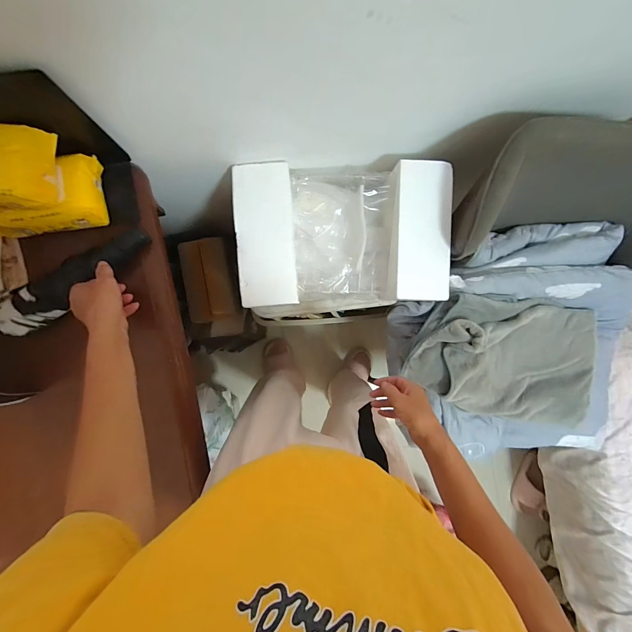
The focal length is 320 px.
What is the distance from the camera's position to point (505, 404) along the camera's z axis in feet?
2.419

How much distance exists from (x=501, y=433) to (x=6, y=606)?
87.2cm

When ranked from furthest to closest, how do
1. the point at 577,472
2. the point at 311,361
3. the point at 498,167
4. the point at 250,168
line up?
1. the point at 311,361
2. the point at 577,472
3. the point at 250,168
4. the point at 498,167

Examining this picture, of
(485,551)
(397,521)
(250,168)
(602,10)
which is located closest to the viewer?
(397,521)

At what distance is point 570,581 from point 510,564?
4.233ft

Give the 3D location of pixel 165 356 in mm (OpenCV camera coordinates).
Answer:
(-260, 70, 561)

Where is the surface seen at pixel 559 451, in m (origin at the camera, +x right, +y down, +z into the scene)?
(0.829, 0.459, 1.107)

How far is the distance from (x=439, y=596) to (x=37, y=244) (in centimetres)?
71.3

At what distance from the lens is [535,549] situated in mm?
1415

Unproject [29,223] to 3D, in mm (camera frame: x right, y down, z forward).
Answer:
(-434, -140, 492)

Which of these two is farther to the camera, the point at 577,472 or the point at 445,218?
the point at 577,472

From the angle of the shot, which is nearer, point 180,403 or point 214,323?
point 180,403

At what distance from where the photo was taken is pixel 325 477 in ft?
1.039

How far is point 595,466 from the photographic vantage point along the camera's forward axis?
103.1 centimetres

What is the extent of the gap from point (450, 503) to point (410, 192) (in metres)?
0.535

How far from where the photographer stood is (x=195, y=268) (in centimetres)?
95.9

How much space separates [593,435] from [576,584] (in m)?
0.776

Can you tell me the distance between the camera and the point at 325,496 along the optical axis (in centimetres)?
29.6

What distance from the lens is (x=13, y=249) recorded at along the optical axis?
0.537m

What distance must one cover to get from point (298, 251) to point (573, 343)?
668mm

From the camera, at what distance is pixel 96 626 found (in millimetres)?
180

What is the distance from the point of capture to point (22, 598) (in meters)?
0.201

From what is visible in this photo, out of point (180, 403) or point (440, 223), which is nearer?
point (180, 403)
